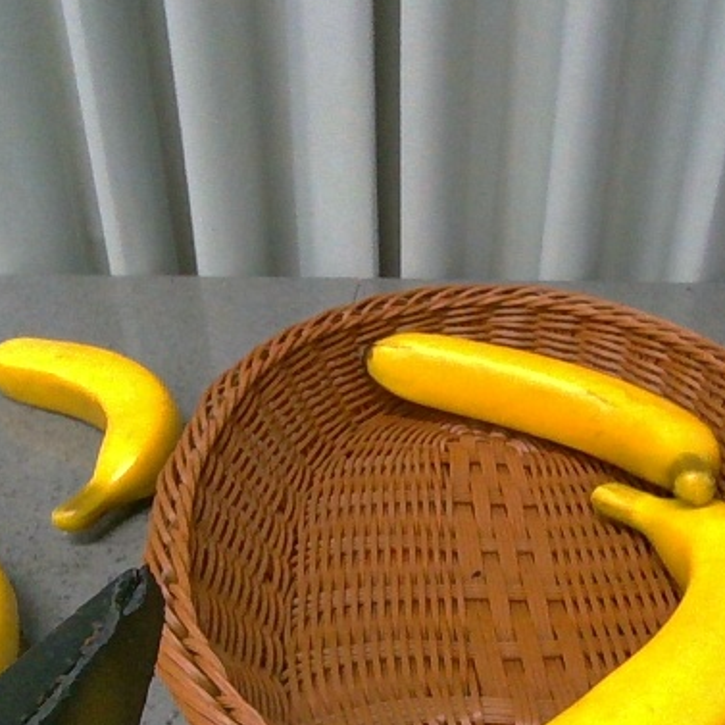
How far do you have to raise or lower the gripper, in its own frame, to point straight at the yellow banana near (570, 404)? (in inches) down 4.4 inches
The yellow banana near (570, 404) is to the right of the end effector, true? yes
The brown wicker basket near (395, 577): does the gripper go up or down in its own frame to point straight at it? down
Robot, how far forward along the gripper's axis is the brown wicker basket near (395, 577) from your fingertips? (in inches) 6.3 inches
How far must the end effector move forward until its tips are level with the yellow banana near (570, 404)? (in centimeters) 24.3 centimeters
